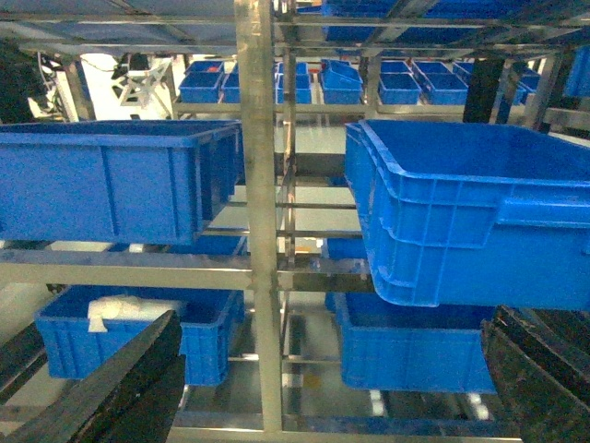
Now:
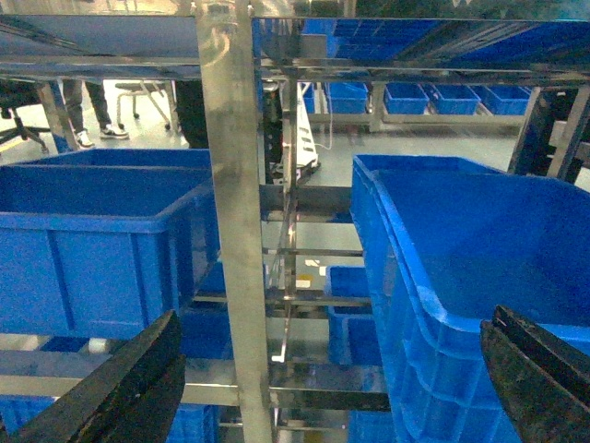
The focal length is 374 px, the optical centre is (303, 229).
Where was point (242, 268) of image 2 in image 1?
[259, 159]
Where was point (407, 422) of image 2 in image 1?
[382, 270]
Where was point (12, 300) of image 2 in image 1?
[69, 210]
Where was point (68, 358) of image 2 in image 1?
[115, 255]
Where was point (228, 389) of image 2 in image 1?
[244, 273]
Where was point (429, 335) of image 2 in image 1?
[393, 192]
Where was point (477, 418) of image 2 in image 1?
[431, 257]
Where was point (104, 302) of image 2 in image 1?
[143, 210]
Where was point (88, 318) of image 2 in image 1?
[130, 225]
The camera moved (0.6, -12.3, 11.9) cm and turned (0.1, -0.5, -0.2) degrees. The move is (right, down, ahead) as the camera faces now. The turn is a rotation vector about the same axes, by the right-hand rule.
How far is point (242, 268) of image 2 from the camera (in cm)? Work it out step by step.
In image 1: (259, 159)
Lens distortion: small
Corrected for the turn = (259, 159) rotated by (-0.1, 0.5, 0.2) degrees = (263, 160)
Disparity in y = 160 - 268 = -108 px
Pixels from centre = 160 - 229 = -69 px
Depth = (focal length * move down - pixels from centre * move ahead) / disparity = (374 * (-12.3) - (-69) * 11.9) / (-108) = (-4600.2 - (-821.1)) / (-108) = -3779.1 / (-108) = 35.0 cm
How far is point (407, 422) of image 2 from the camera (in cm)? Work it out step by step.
In image 1: (382, 270)
Lens distortion: small
Corrected for the turn = (382, 270) rotated by (-0.1, 0.5, 0.2) degrees = (385, 271)
Disparity in y = 271 - 422 = -151 px
Pixels from centre = 271 - 229 = 42 px
Depth = (focal length * move down - pixels from centre * move ahead) / disparity = (374 * (-12.3) - 42 * 11.9) / (-151) = (-4600.2 - 499.8) / (-151) = -5100 / (-151) = 33.8 cm
